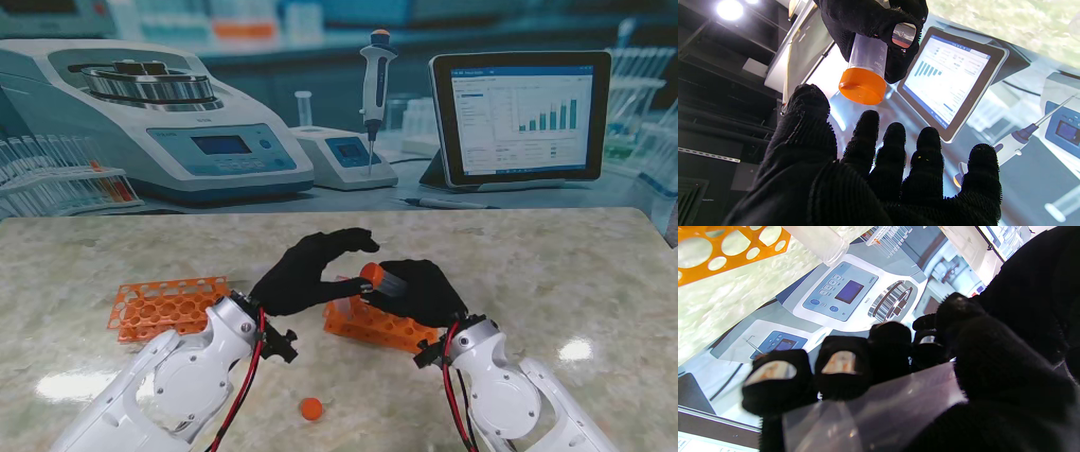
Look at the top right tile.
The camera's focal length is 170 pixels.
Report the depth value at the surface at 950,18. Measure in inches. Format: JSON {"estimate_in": 25.3}
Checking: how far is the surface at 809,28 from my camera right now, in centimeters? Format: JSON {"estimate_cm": 198.4}
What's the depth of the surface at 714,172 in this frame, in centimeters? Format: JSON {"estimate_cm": 179.8}
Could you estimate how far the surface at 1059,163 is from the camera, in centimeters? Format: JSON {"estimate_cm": 41.8}
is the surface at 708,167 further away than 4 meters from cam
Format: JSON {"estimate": false}
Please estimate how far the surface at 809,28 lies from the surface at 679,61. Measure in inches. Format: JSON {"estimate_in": 83.8}
